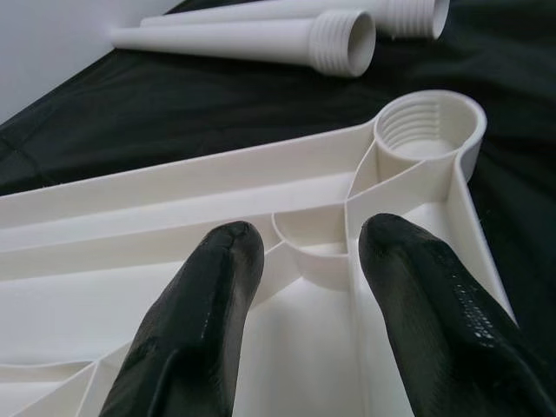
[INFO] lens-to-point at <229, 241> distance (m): 0.080
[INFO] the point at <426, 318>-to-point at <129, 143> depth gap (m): 0.290
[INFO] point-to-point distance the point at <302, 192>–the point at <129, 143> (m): 0.231
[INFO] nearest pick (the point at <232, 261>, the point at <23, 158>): point at <232, 261>
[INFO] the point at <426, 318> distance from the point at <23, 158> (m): 0.481
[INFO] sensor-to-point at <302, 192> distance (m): 0.200
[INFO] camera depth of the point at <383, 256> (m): 0.081
